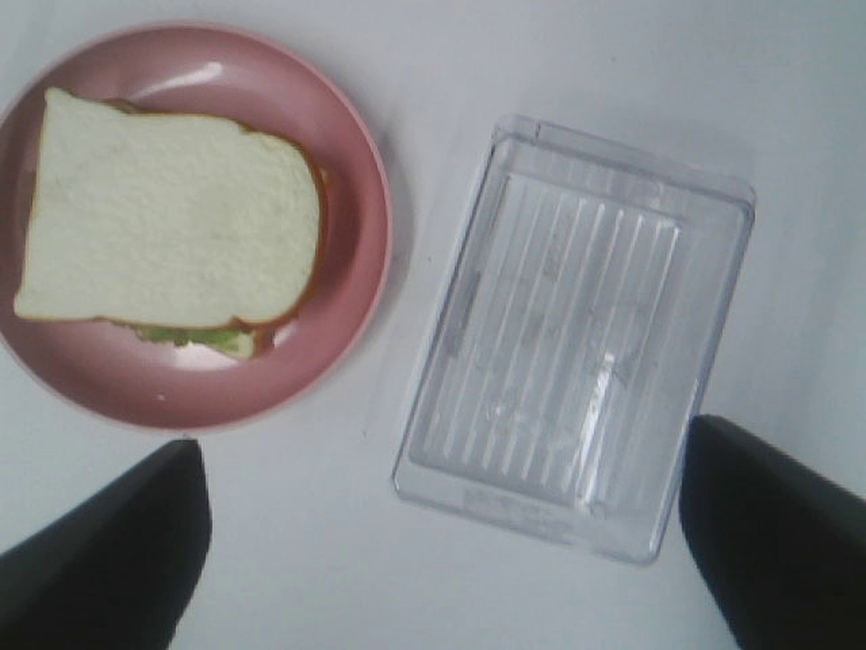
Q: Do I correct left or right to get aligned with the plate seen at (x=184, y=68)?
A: Left
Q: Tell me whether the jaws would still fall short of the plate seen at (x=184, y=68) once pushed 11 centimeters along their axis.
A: Yes
